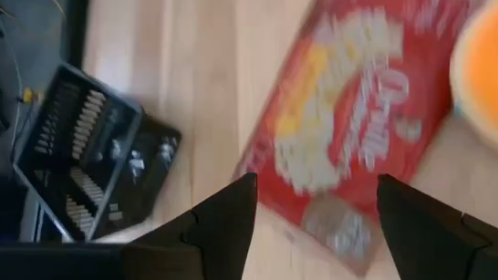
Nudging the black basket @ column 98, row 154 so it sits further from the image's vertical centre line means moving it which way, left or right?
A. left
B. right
A.
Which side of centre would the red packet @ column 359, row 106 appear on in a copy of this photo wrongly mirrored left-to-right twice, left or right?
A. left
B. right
B.
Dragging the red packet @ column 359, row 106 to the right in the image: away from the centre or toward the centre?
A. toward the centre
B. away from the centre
B.
